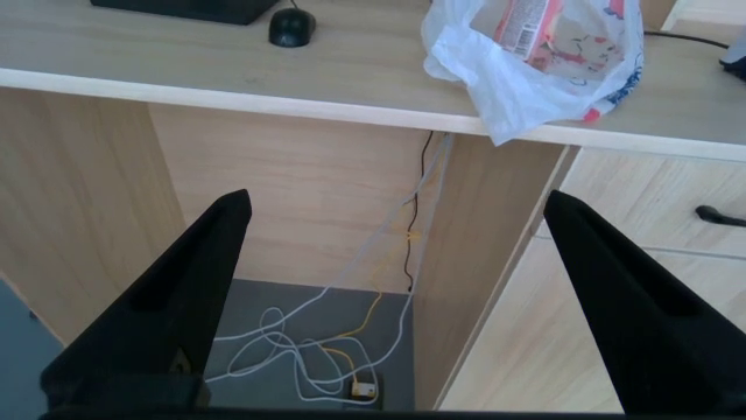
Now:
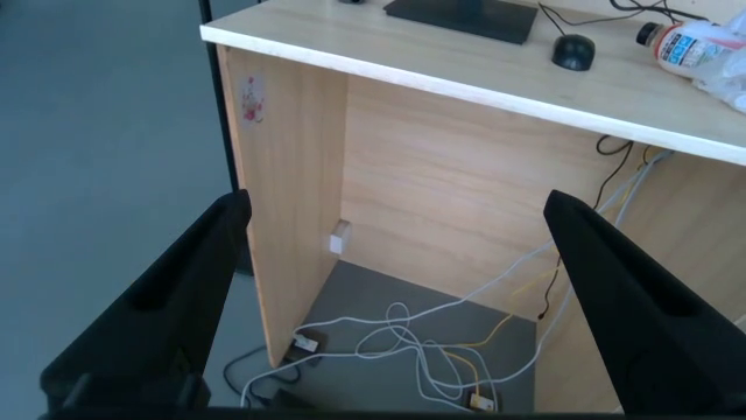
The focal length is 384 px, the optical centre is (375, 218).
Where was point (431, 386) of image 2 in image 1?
[311, 387]
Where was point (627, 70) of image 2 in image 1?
[350, 41]
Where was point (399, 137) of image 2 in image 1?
[217, 138]
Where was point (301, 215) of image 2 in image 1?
[111, 241]
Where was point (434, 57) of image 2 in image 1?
[111, 51]
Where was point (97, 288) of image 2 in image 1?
out of view
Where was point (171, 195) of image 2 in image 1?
hidden
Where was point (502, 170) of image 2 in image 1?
[330, 156]
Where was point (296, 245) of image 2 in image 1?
[116, 275]
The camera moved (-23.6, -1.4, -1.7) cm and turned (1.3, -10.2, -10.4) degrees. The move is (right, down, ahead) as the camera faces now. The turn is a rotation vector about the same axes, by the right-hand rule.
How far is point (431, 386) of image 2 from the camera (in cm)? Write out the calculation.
Same point in image 1: (311, 387)
Lens distortion: small
Without the rotation = (311, 387) rotated by (-1.3, 10.2, 10.4) degrees = (349, 386)
Parallax in x = 349 - 431 = -82 px
Pixels from centre = 349 - 375 = -26 px
Depth = (focal length * move right - pixels from centre * move ahead) / parallax = (384 * (-23.6) - (-26) * (-1.7)) / (-82) = (-9062.4 - 44.2) / (-82) = -9106.6 / (-82) = 111.1 cm
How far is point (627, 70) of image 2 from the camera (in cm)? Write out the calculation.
Same point in image 1: (350, 41)
Lens distortion: small
Without the rotation = (350, 41) rotated by (-1.3, 10.2, 10.4) degrees = (450, 54)
Parallax in x = 450 - 627 = -177 px
Pixels from centre = 450 - 375 = 75 px
Depth = (focal length * move right - pixels from centre * move ahead) / parallax = (384 * (-23.6) - 75 * (-1.7)) / (-177) = (-9062.4 - (-127.5)) / (-177) = -8934.9 / (-177) = 50.5 cm
